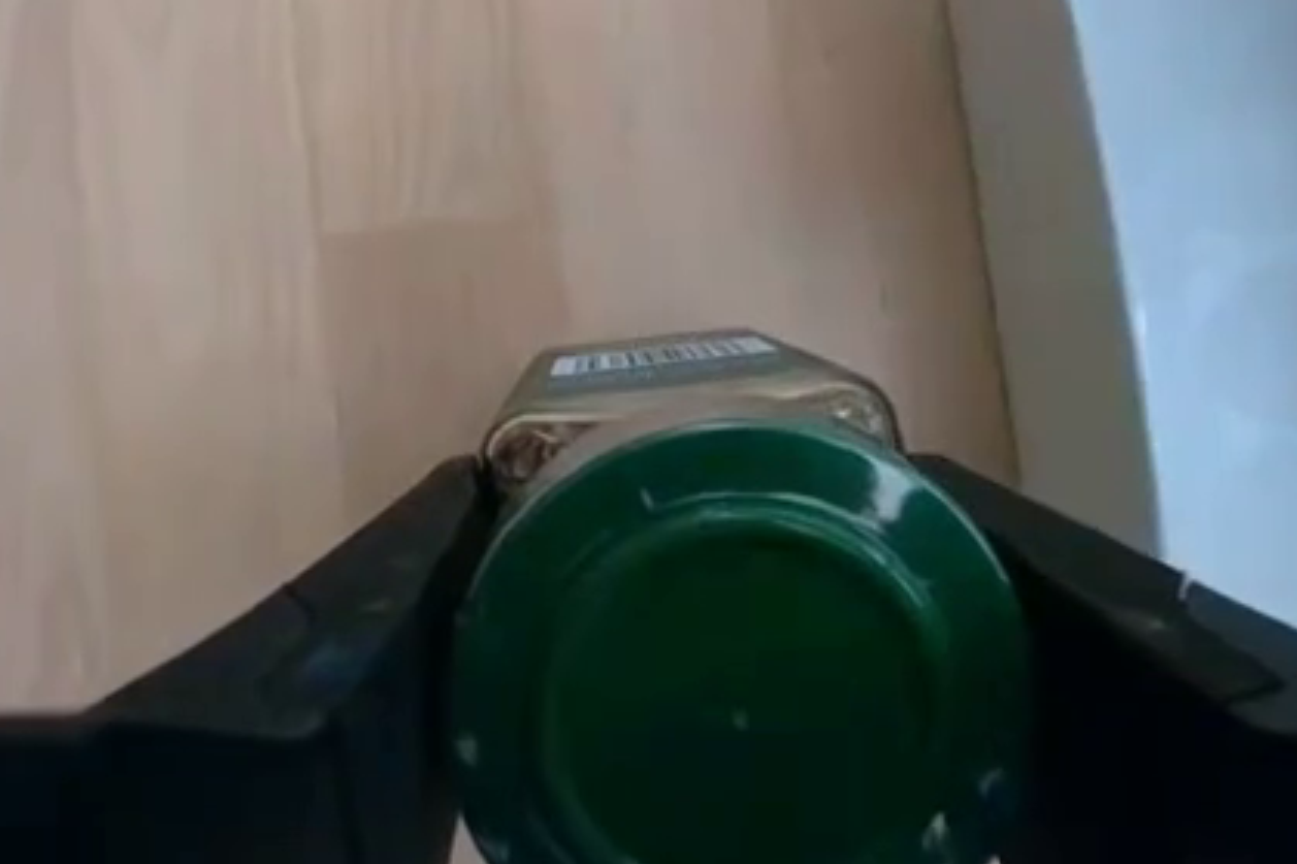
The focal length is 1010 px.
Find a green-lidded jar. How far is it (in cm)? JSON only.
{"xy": [741, 682], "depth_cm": 7.2}
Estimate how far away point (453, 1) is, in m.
0.201
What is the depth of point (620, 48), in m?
0.198
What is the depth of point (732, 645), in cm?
7.2
